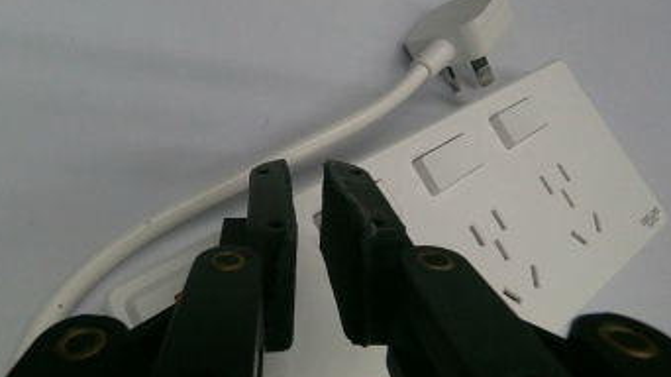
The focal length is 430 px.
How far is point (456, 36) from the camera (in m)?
0.167
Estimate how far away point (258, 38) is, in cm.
17.2
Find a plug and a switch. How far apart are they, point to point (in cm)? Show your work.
Plug: pixel (467, 22), depth ≈ 16.3 cm
Switch: pixel (452, 160), depth ≈ 15.1 cm
Difference in the image plane ≈ 5.5 cm
Depth difference = 16.3 − 15.1 = 1.2 cm
Total distance = √(difference in the image plane² + depth difference²) = √(5.5² + 1.2²) = 5.6 cm
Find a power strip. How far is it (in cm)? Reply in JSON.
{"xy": [511, 185], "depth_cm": 15.7}
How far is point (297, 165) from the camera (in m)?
0.145
